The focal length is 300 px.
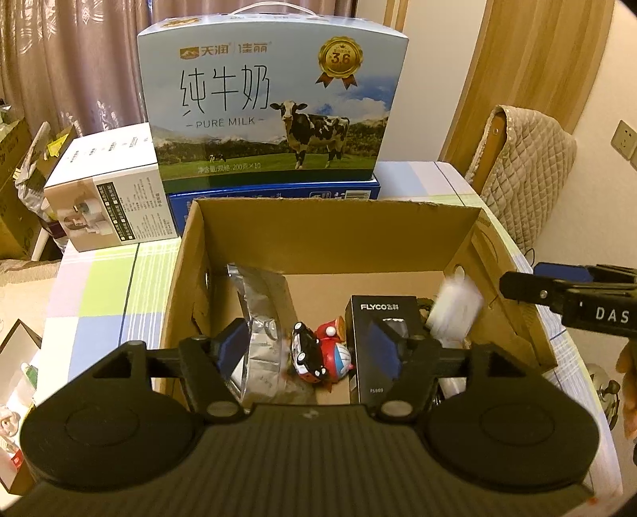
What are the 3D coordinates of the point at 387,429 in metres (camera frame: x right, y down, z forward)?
(0.016, 0.037, 0.053)

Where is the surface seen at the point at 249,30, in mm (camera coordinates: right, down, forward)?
(-56, -205, 214)

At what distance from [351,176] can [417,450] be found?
0.361 m

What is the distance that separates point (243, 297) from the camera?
0.278 metres

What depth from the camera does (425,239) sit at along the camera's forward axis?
0.352m

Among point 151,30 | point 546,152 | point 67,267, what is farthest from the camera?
point 546,152

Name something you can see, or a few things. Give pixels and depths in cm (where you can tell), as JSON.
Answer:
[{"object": "silver foil bag", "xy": [263, 318], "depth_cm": 26.2}, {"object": "red figurine", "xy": [337, 346], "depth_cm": 28.5}, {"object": "open cardboard box", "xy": [335, 243], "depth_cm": 34.4}, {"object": "black FLYCO box", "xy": [380, 330]}, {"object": "milk carton case", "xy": [271, 103], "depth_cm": 28.0}, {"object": "white plug adapter", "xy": [456, 312]}]

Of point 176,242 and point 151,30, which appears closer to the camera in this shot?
point 151,30

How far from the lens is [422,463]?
0.138 feet

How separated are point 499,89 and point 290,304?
0.627 metres

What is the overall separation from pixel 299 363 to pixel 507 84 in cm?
69.1

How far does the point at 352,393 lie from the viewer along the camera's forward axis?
0.919ft

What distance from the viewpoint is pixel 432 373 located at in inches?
2.96

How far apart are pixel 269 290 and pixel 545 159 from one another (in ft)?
2.628

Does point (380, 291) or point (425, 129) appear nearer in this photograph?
point (380, 291)

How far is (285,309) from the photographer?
11.85 inches

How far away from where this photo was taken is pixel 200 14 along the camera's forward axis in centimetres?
85.4

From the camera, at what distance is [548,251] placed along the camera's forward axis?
2.571ft
